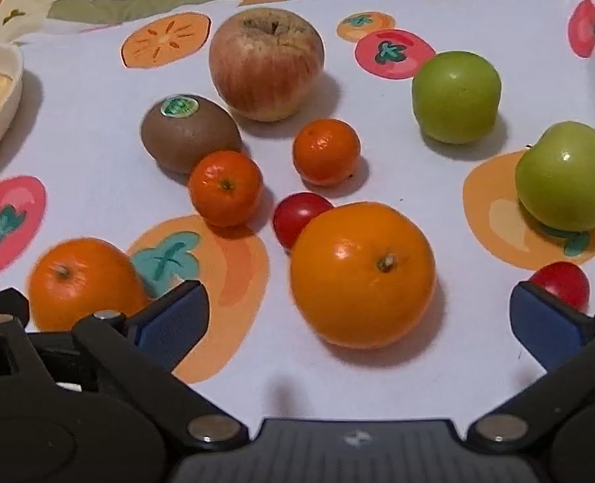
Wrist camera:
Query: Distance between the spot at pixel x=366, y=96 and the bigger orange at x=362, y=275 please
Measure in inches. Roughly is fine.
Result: 7 inches
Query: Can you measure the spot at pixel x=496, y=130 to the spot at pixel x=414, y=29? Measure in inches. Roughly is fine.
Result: 5 inches
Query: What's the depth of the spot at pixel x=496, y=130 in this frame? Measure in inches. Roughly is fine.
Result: 11 inches
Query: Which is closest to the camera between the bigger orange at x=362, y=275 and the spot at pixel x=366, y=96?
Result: the bigger orange at x=362, y=275
